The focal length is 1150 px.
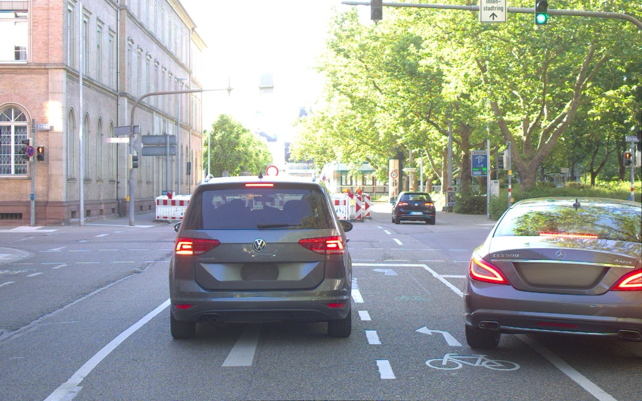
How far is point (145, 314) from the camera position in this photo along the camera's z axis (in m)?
13.7

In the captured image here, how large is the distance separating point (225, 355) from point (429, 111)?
194 ft

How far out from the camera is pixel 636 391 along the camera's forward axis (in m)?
8.74

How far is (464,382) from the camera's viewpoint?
906 centimetres

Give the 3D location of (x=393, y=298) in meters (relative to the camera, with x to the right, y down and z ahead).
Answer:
(1.01, 1.38, 15.58)

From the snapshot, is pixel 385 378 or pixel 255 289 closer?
pixel 385 378

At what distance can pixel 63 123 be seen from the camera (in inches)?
1690

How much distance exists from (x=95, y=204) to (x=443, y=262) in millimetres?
23328

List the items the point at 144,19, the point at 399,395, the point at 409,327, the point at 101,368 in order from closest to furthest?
the point at 399,395, the point at 101,368, the point at 409,327, the point at 144,19

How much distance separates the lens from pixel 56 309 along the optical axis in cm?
1454

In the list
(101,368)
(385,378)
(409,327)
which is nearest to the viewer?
(385,378)

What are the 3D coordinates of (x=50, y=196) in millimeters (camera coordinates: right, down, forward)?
(-10068, -4, 43043)

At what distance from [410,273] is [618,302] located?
1091 centimetres

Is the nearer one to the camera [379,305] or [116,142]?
[379,305]

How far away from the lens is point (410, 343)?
11.1 m

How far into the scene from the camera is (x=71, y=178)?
43.0 meters

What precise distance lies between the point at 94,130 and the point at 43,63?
3112 mm

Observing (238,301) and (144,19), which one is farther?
(144,19)

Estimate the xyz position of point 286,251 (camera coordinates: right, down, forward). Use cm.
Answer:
(-30, 51, 1055)

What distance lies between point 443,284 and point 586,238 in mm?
8498

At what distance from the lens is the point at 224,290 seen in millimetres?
10525

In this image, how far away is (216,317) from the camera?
1055 centimetres

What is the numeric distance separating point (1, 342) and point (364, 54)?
2339 inches
